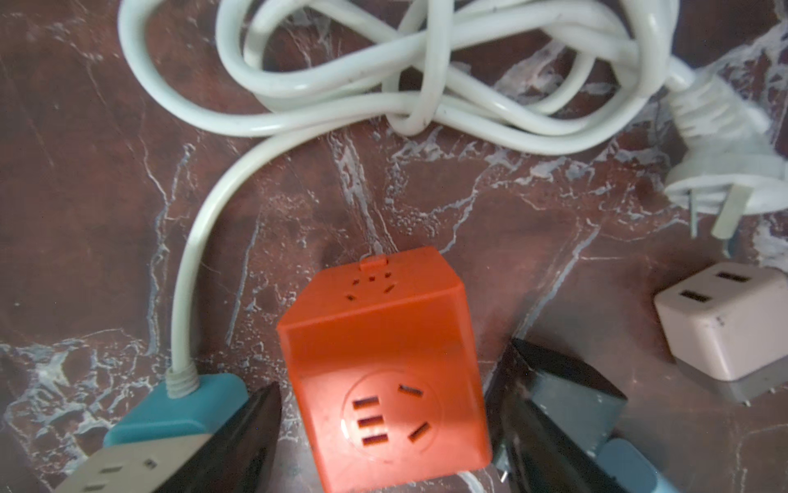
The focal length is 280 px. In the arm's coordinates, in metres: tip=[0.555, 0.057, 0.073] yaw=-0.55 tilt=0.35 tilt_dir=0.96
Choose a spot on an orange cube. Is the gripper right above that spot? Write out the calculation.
Orange cube: at (383, 334)
Spot straight below the gripper: (388, 401)
Error right in the picture ≈ -0.002 m
Error up in the picture ≈ 0.027 m
Picture right, in the arm's axes = (cos(yaw), sin(yaw)) = (cos(-0.55), sin(-0.55)) = (0.853, -0.523)
Picture up, in the arm's axes = (-sin(yaw), cos(yaw)) = (0.523, 0.853)
Move = error right × picture right + error up × picture up = -0.002 × (0.853, -0.523) + 0.027 × (0.523, 0.853) = (0.012, 0.024) m
Goal = tip + move = (0.555, 0.057) + (0.012, 0.024) = (0.567, 0.081) m
Length of the move = √(0.012² + 0.024²) = 0.027 m
Lined up (within 0.02 m)? 0.027 ≥ 0.02, so no
